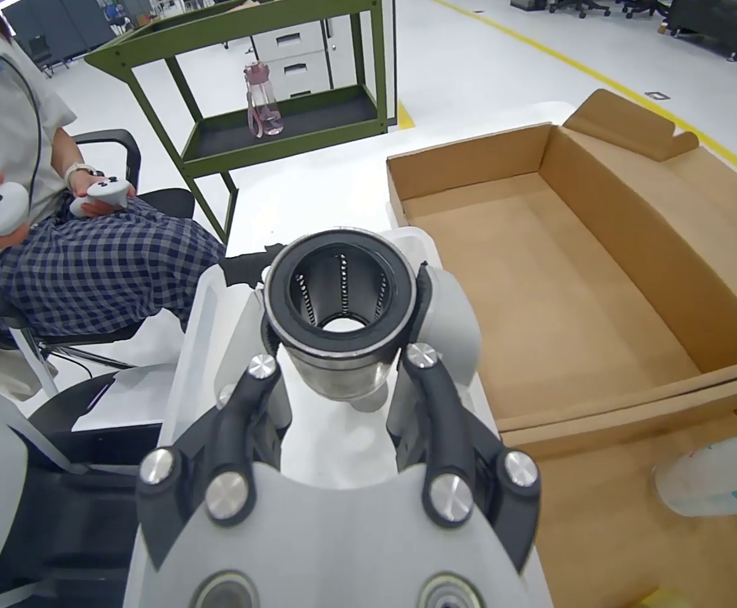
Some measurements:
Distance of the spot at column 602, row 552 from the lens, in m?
0.189 meters.
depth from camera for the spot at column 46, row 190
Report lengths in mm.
455 millimeters or so.
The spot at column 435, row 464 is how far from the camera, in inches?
Depth: 2.6 inches.
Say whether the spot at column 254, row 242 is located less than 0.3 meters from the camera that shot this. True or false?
false
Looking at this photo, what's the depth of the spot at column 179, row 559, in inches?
Roughly 1.9 inches.
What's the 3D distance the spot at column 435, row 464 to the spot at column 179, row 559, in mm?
Just about 50 millimeters.
